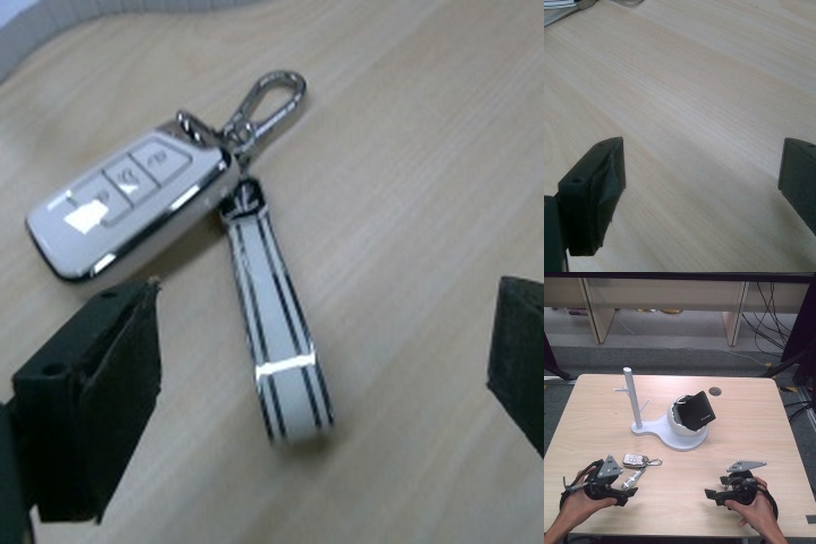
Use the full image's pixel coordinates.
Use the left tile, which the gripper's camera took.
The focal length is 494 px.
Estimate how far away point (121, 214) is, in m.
0.153
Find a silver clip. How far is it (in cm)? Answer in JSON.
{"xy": [266, 102], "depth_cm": 19.6}
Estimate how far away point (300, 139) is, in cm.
18.8
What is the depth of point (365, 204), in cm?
17.4
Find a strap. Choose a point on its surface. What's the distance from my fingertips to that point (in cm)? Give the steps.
Where the fingertips would meet: pixel (329, 304), depth ~ 11.4 cm
Strap: pixel (274, 329), depth ~ 13.6 cm
Ahead = object depth - fingertip depth = 13.6 - 11.4 = 2.2 cm
Right of the fingertips ~ -1.3 cm
Down from the fingertips ~ 0.8 cm
Distance = sqrt(ahead**2 + right**2 + down**2) = sqrt(2.2**2 + (-1.3)**2 + 0.8**2) = 2.7 cm
